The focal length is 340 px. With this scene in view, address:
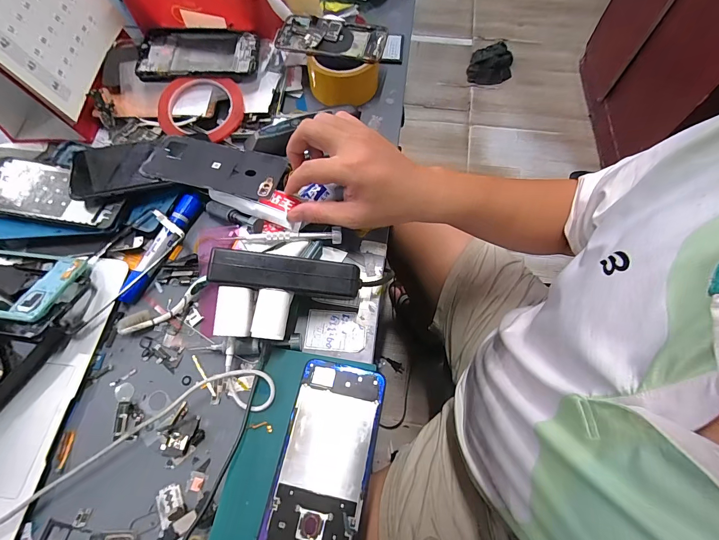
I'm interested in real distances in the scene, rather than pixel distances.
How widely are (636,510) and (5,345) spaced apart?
496 mm

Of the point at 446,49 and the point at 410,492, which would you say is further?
the point at 446,49

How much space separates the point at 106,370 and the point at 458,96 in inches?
62.62

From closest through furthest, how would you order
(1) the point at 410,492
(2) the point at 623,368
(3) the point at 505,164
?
(2) the point at 623,368
(1) the point at 410,492
(3) the point at 505,164

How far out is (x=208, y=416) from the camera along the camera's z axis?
1.005 feet

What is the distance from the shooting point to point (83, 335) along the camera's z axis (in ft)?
1.075

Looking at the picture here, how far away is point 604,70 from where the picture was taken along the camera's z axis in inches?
58.77

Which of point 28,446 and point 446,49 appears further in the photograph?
point 446,49

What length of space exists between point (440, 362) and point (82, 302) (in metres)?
0.890

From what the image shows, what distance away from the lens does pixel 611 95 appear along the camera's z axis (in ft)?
4.003

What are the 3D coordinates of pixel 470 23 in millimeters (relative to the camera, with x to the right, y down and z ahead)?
(583, -1294, 1793)

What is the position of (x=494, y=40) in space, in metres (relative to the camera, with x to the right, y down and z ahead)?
(0.642, -1.092, 1.624)

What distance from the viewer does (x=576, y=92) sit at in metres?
1.483

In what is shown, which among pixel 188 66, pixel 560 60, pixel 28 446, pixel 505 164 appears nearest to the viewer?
pixel 28 446

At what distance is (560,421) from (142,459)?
1.150ft

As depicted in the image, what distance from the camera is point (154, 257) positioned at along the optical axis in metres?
0.355

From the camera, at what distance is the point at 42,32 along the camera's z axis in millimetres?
390

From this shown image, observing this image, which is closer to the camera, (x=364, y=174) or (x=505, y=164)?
(x=364, y=174)

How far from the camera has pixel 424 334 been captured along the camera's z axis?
40.97 inches

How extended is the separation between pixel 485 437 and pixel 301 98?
1.616ft

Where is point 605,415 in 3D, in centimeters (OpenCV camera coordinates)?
(16.9, 10.0, 23.4)

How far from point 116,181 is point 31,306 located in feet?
0.480

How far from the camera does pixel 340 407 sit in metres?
0.288
